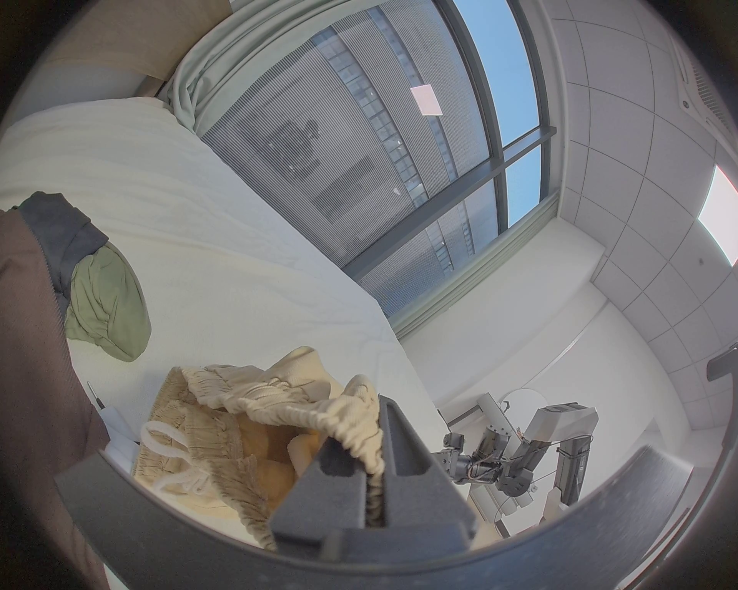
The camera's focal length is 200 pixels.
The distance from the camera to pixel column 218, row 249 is 36.9 cm.
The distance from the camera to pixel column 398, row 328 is 197.5 cm.
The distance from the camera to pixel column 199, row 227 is 34.5 cm.
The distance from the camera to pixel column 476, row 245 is 189.4 cm.
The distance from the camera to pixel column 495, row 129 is 107.4 cm.
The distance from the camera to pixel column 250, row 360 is 29.4 cm.
